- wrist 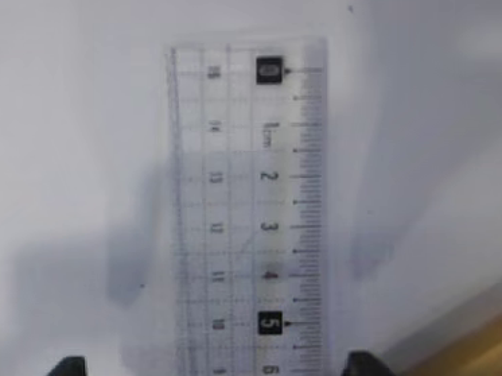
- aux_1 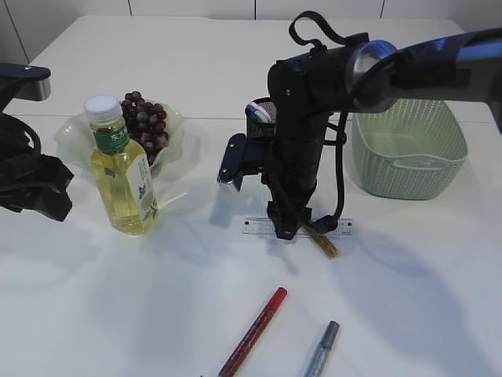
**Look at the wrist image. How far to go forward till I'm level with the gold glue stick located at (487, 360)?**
roughly 1.4 centimeters

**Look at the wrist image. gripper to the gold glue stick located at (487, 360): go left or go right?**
right

